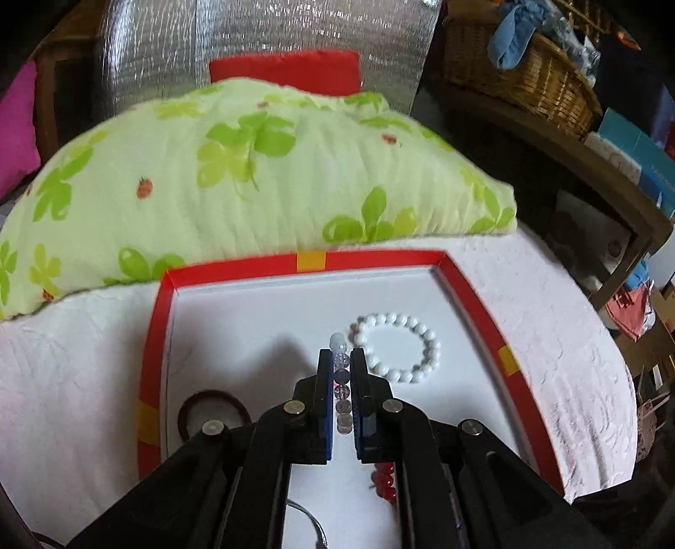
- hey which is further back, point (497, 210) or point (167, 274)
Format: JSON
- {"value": "point (497, 210)"}
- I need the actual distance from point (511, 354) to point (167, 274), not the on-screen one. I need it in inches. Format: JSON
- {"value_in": 11.4}
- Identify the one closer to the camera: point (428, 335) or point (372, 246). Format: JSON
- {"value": "point (428, 335)"}
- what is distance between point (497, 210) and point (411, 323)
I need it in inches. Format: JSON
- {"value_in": 10.4}
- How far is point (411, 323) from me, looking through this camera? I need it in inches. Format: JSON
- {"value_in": 8.0}
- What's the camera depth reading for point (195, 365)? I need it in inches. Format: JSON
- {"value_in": 6.2}
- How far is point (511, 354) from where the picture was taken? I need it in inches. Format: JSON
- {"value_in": 6.8}
